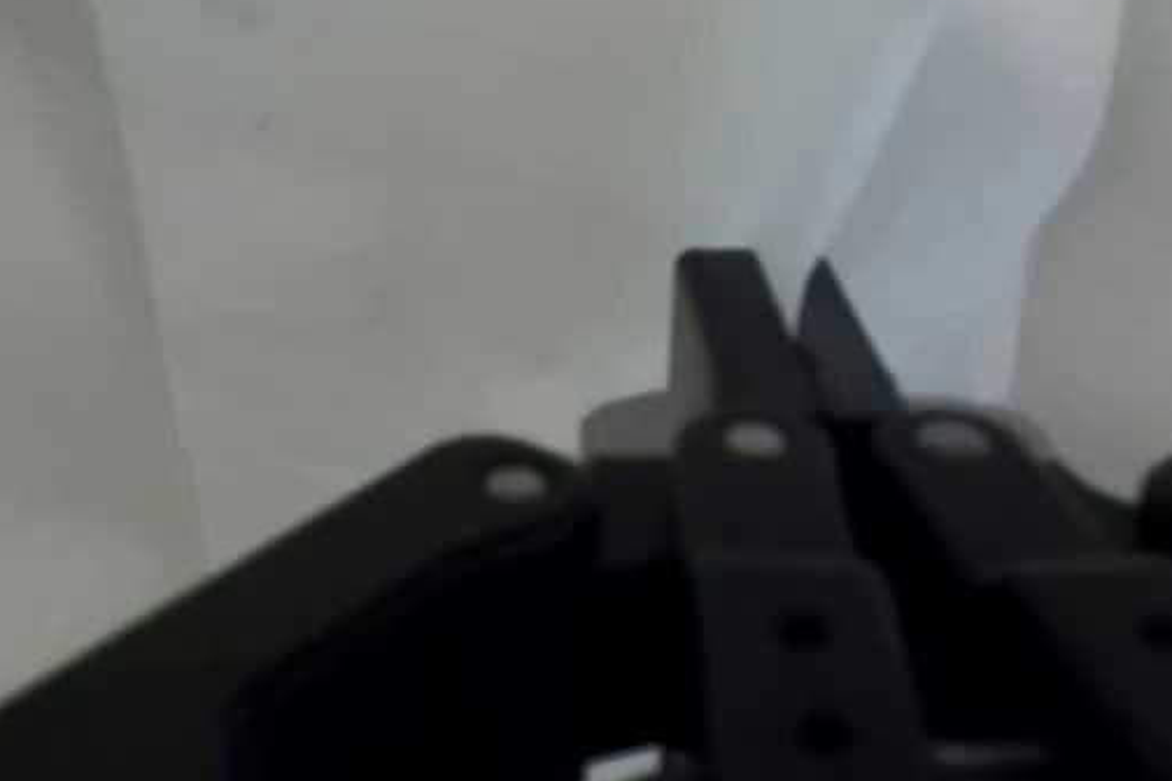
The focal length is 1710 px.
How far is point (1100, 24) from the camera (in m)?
0.20
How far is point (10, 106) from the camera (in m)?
0.22
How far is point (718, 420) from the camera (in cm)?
12.9
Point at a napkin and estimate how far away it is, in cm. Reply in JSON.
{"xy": [425, 143], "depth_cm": 21.8}
